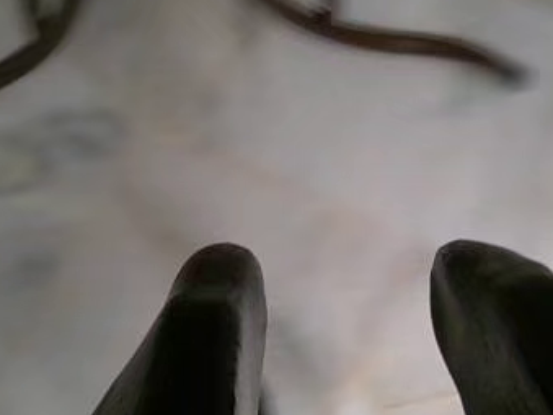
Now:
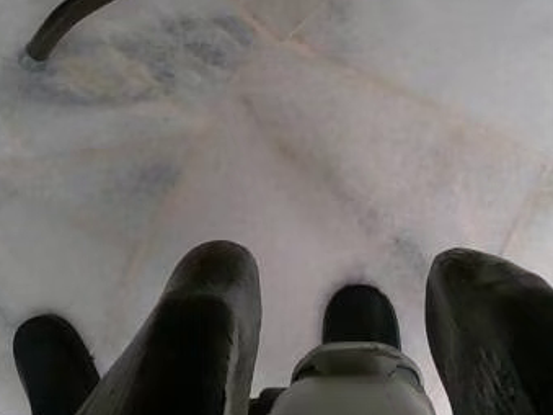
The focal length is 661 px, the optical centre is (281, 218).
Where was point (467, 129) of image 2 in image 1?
[332, 212]
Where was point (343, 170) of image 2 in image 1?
hidden
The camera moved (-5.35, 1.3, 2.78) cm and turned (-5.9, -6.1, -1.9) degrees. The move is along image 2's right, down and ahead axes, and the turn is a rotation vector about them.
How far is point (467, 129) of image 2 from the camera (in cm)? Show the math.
In image 1: (332, 212)
Lens distortion: small
With the camera's turn undone = (332, 212) rotated by (5.9, 6.1, 1.9) degrees = (406, 146)
Parallax in x = 406 − 467 = -61 px
Pixels from centre = 406 − 281 = 125 px
Depth = (focal length × move right − pixels from centre × move ahead) ÷ parallax = (661 × (-5.35) − 125 × 2.78) ÷ (-61) = (-3536.35 − 347.5) ÷ (-61) = -3883.85 ÷ (-61) = 63.7 cm
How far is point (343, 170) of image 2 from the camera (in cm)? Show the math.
In image 1: hidden, so can't triangulate
Depth by eye ≈ 64.0 cm
